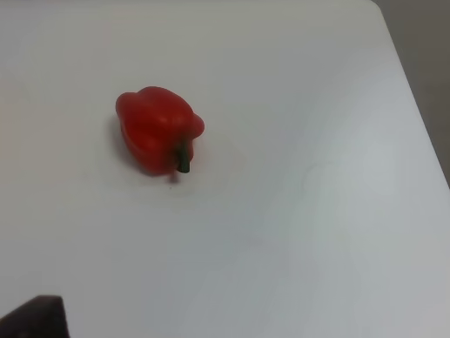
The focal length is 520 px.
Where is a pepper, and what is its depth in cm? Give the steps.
Position in the image: (159, 123)
Edges: (152, 87), (173, 173)
Size in the image = sqrt((173 - 152)^2 + (173 - 87)^2) = 89 px
Actual size: about 7.2 cm
Depth = focal length * actual size / size in the image = 520 * 7.2 / 89 = 42.1 cm
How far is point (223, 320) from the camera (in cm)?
35.4
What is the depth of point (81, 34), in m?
0.545
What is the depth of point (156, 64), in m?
0.519
